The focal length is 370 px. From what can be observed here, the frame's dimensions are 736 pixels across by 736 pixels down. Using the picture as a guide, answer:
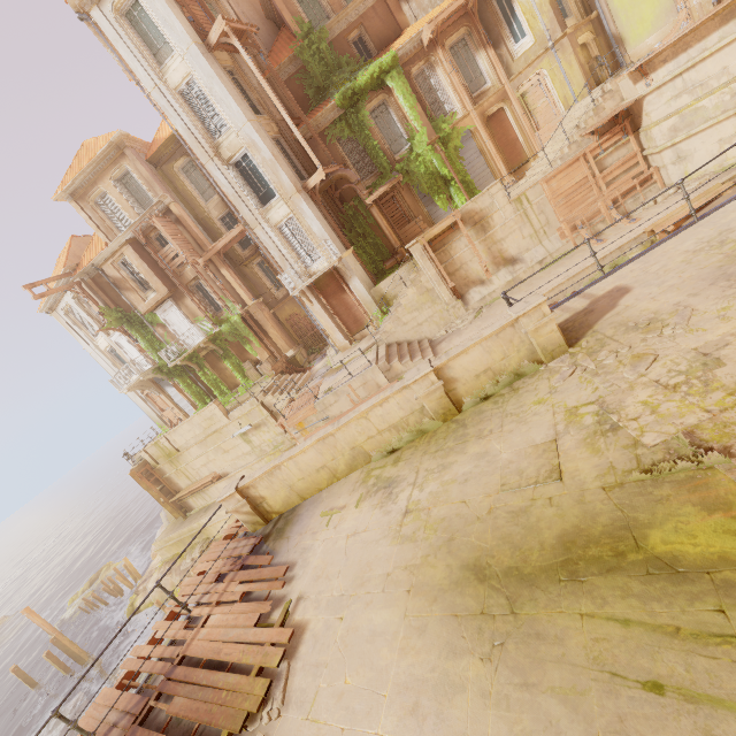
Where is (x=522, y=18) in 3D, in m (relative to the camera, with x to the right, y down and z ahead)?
(7.73, -17.44, 18.39)

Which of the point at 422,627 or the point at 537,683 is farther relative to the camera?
the point at 422,627

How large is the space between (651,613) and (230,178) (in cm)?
2236

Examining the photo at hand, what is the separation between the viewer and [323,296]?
21.3 metres

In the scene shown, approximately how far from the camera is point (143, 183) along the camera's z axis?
23.2 metres

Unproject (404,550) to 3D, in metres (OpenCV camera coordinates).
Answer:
(0.53, 2.65, 5.34)

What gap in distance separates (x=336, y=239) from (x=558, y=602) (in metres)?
19.4

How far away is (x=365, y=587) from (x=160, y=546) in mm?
27096

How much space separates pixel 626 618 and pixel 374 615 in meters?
2.85

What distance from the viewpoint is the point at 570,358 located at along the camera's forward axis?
6684 millimetres

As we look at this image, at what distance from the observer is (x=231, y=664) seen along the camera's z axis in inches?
219

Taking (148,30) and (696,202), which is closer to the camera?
(696,202)

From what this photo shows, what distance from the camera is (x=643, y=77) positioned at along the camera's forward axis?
13.9m

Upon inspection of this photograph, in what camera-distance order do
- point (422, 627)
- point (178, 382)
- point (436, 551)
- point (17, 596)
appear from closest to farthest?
point (422, 627), point (436, 551), point (178, 382), point (17, 596)

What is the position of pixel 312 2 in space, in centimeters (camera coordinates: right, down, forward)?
(-316, -2068, 2084)

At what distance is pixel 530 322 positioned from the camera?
6758mm

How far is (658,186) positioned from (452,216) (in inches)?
348

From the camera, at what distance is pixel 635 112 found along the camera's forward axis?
49.8ft

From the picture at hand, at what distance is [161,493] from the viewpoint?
25609mm

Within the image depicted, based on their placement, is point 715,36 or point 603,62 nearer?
point 715,36

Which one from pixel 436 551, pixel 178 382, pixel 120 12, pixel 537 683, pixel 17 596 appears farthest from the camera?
pixel 17 596

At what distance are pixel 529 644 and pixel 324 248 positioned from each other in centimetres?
1814

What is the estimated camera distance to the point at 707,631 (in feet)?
9.10
